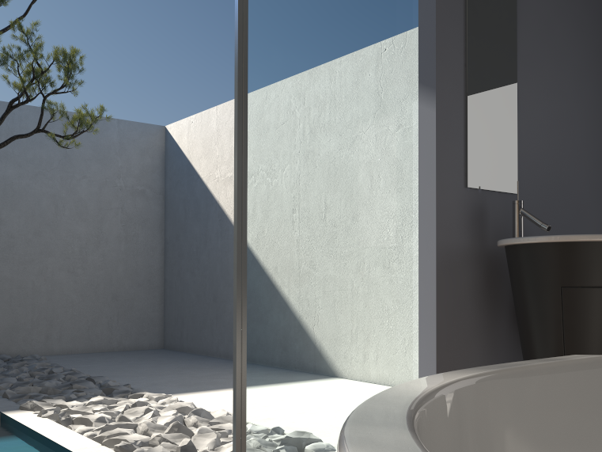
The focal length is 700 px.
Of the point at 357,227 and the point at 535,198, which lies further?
the point at 535,198

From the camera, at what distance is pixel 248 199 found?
249 cm

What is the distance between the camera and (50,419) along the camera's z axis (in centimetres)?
409

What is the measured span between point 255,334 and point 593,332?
1241 millimetres

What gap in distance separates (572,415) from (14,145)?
7.85 metres

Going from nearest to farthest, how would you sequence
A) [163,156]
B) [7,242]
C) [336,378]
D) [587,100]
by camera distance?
1. [336,378]
2. [587,100]
3. [7,242]
4. [163,156]

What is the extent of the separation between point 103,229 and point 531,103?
5985 millimetres

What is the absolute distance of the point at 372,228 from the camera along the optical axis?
284 cm

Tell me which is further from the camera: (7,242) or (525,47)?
(7,242)

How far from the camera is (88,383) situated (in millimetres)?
5308

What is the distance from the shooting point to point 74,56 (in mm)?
4274

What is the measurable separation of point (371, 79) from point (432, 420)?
2.51 m

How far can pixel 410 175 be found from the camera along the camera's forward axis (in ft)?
9.80

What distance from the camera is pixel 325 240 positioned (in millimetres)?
2687

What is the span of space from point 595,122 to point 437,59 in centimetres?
122

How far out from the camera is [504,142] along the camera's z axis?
3.19 m

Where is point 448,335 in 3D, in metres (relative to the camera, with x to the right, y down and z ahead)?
(0.62, 0.46, 2.90)

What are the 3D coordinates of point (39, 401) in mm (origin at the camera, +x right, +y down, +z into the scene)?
(-1698, 1143, 4523)

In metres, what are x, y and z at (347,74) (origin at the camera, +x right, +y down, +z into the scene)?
(0.19, -0.60, 2.81)

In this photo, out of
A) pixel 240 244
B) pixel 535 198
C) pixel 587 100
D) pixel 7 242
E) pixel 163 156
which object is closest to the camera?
pixel 240 244

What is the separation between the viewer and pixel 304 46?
2.69 meters

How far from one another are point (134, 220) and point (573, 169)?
5.99 m

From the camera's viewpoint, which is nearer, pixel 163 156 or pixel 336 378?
pixel 336 378
